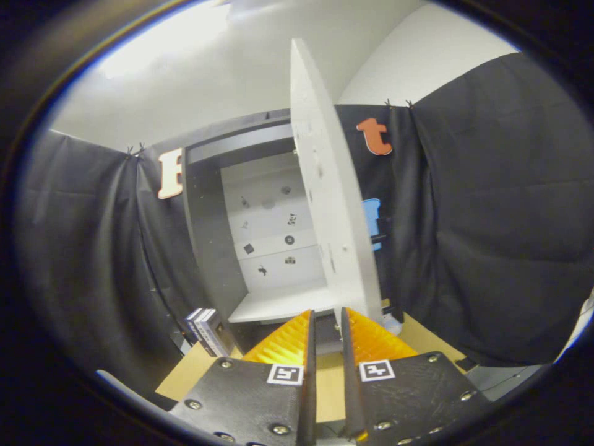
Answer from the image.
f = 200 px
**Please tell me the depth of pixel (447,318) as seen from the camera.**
About 26.6 cm from the camera.

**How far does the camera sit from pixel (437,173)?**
It's roughly 29.3 cm from the lens.

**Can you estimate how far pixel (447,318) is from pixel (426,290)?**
My estimate is 8.7 cm.

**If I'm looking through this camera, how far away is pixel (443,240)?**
28.9 cm or so.

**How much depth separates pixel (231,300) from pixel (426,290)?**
It's 13.7 cm farther away.

